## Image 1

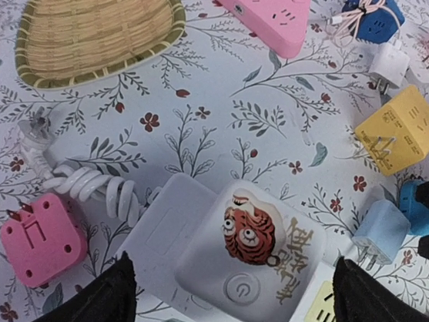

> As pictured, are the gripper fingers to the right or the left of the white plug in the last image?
left
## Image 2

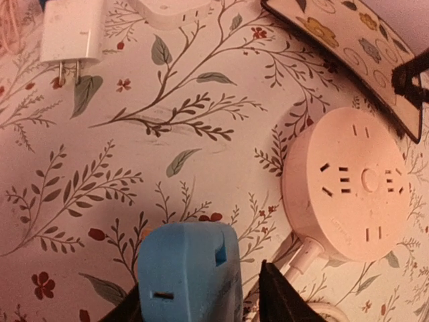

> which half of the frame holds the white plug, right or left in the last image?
left
